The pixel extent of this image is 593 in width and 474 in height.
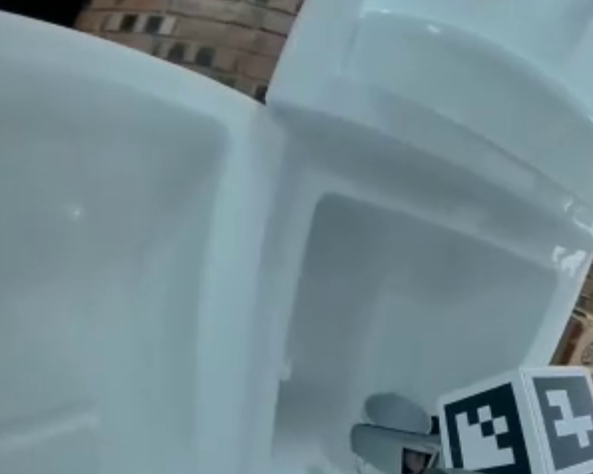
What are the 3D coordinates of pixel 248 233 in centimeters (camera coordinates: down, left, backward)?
(-0.2, 2.3, -15.5)

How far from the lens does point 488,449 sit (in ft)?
0.382

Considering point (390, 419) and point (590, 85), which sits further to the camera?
point (390, 419)

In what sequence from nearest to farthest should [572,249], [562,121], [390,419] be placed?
1. [562,121]
2. [572,249]
3. [390,419]

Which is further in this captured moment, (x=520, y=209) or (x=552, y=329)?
(x=552, y=329)

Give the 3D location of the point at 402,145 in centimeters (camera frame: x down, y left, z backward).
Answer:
(-4.6, -4.7, -14.0)

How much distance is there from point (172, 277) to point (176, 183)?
41mm

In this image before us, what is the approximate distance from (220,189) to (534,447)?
0.665 ft

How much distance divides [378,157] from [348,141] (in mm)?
19

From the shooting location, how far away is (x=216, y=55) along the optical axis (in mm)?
694

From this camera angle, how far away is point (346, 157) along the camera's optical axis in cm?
16.2

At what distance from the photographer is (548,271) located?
197mm

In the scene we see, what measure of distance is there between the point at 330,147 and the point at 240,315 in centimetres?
9.8

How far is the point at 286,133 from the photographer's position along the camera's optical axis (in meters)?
0.148

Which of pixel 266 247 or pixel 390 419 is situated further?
pixel 390 419

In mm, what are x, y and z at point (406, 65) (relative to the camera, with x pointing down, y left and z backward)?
(-79, -43, -125)

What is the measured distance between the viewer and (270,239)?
164mm

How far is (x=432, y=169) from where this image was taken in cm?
15.1

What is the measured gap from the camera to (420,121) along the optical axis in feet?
0.424

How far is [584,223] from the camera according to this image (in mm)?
144

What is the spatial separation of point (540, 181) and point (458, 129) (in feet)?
0.209

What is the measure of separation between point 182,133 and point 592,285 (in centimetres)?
117.7

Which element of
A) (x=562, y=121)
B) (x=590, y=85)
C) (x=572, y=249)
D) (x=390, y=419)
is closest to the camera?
(x=562, y=121)
